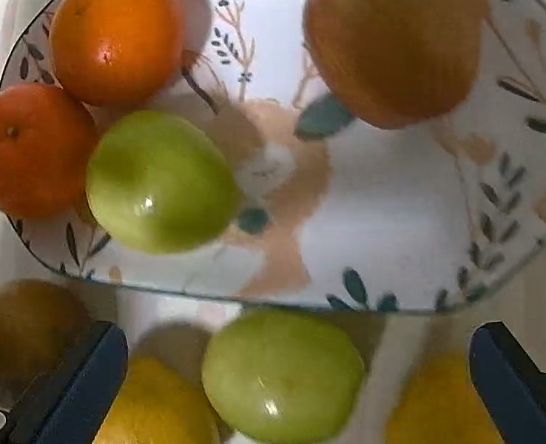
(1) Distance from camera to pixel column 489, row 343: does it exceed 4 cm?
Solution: yep
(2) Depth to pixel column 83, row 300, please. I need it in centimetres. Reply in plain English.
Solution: The depth of pixel column 83, row 300 is 22.3 cm.
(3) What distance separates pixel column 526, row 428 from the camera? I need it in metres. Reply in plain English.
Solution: Seen from the camera, pixel column 526, row 428 lies at a depth of 0.074 m.
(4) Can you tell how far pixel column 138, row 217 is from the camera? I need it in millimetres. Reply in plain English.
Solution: Relative to the camera, pixel column 138, row 217 sits at a depth of 156 mm.
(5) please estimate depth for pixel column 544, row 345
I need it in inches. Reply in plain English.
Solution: The range from the camera to pixel column 544, row 345 is 6.8 in.
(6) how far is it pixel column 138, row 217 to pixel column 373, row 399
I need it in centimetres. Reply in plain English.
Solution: The Euclidean distance from pixel column 138, row 217 to pixel column 373, row 399 measures 12.6 cm.
